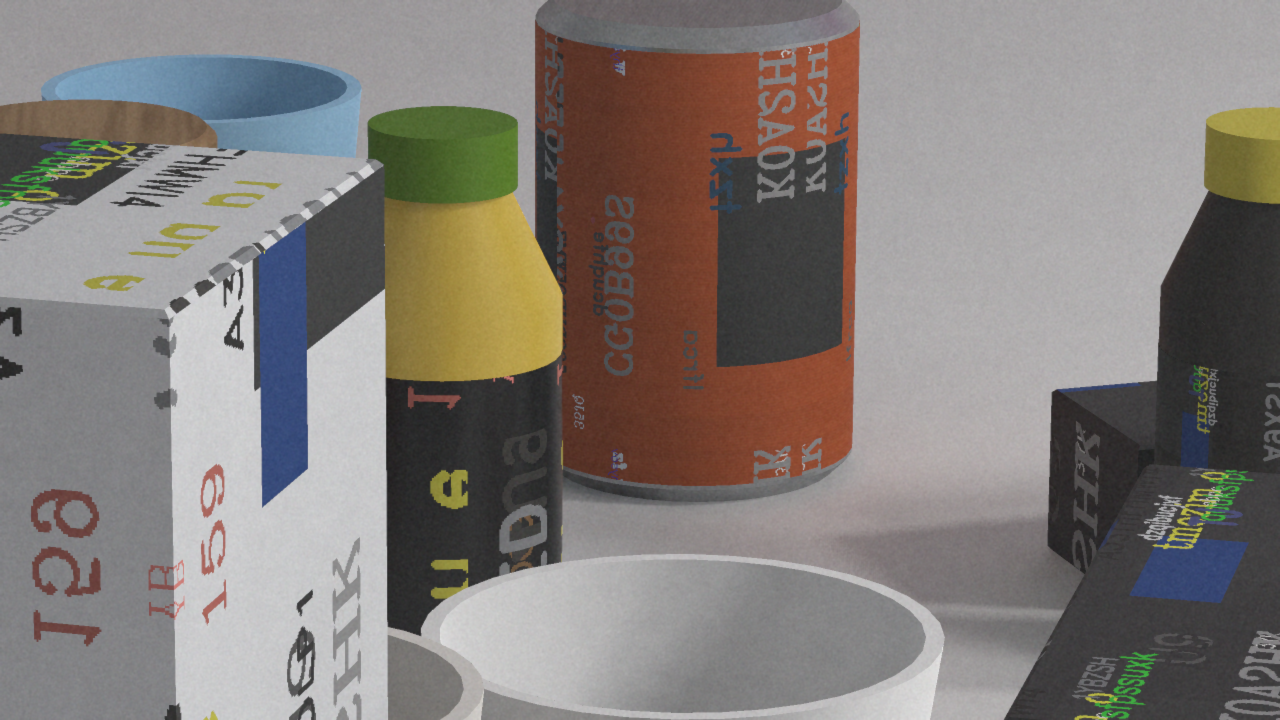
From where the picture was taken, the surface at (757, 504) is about 1.204 m away.
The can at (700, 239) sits 1.185 m from the camera.
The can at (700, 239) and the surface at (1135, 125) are 0.420 m apart.
